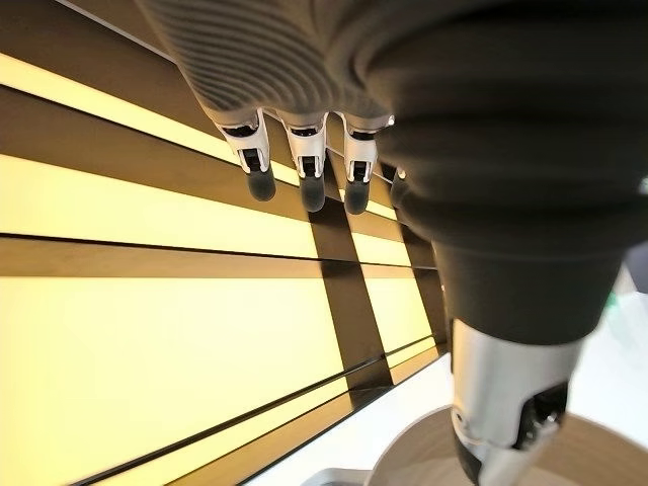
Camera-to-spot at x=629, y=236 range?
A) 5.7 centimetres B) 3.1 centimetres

A

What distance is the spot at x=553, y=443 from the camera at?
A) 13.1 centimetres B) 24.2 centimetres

B

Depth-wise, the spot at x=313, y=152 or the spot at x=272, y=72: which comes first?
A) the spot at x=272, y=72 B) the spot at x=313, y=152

A

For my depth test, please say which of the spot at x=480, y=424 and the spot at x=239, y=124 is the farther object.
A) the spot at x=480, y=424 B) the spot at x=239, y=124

B

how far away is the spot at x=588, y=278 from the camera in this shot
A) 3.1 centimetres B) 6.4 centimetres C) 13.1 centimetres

B

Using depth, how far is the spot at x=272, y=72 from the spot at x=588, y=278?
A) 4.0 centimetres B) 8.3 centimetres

B

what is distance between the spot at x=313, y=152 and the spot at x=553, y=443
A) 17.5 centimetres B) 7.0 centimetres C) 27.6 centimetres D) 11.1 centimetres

C

